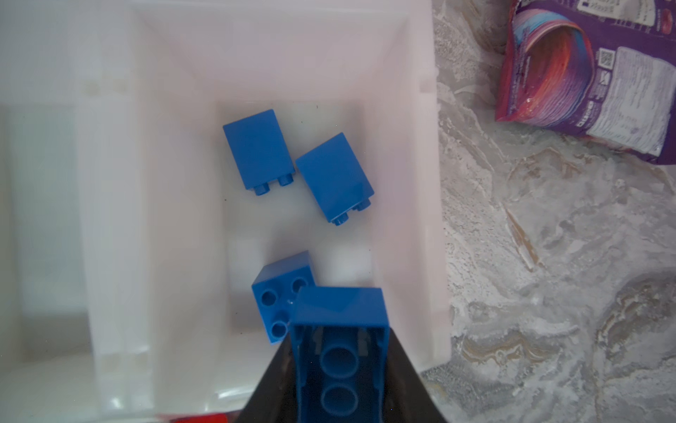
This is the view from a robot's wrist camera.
**If paint floods the photo upward from the bottom, does the studded blue brick located at (339, 326) stay clear of it longer than the blue lego located at (329, 168)?**
No

**If this image loads line by line from the bottom up, which of the blue lego located at (329, 168) or the studded blue brick located at (339, 326) appears on screen first?**
The studded blue brick

**If a radar at the camera scanned the scene, which of the blue lego located at (329, 168) or the studded blue brick located at (339, 326) would give the shorter echo delay?**
The studded blue brick

